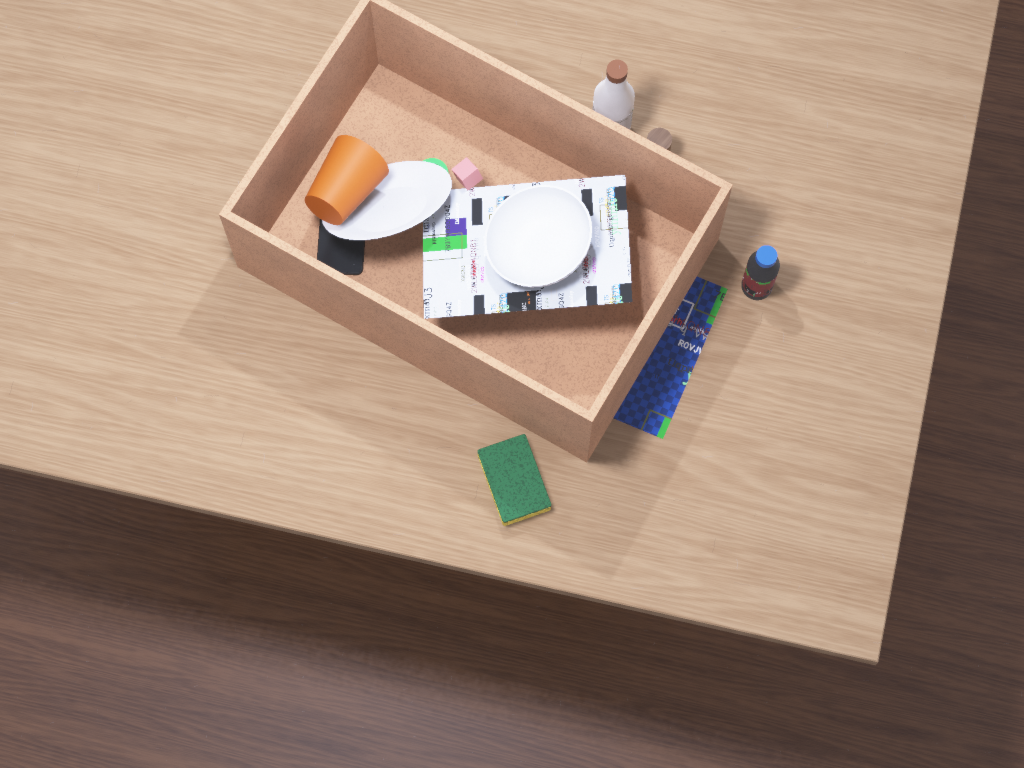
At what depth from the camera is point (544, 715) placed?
151.14 inches

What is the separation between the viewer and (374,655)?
3.87 m

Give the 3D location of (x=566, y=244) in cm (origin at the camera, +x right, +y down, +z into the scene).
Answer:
(7.8, -19.9, 314.2)

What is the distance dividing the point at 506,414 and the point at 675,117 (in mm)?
541

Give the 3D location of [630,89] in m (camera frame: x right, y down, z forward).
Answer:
(0.172, -0.428, 3.204)

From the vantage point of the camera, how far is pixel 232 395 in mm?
3236

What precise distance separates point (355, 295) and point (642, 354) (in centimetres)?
41.9

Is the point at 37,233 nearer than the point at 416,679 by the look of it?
Yes

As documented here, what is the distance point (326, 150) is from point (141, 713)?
1.11 meters

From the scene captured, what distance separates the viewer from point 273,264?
10.385 ft

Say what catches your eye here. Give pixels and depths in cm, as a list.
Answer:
- plate [397,202]: 321.4 cm

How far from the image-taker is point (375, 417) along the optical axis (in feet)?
10.59

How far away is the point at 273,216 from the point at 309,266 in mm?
245

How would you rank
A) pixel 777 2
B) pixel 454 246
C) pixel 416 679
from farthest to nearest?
pixel 416 679, pixel 777 2, pixel 454 246

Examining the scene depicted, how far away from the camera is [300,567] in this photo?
391.4 cm

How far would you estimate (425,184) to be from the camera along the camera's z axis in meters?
3.23

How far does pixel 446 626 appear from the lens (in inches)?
152.89

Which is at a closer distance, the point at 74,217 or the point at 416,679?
the point at 74,217
